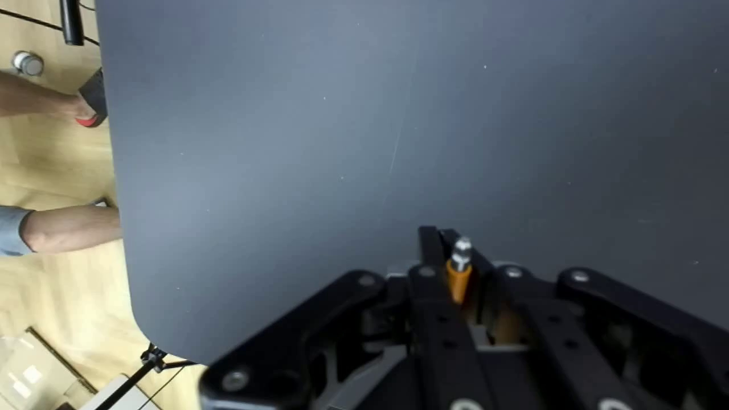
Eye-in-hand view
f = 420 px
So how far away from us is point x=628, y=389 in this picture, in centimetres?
It's 7.3 centimetres away.
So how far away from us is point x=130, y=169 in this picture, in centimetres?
It's 43.2 centimetres away.
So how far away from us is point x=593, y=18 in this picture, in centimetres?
It's 28.3 centimetres away.
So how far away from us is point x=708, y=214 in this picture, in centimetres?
It's 30.6 centimetres away.
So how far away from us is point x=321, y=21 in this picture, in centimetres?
It's 33.1 centimetres away.
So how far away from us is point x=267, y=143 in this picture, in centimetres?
It's 38.0 centimetres away.
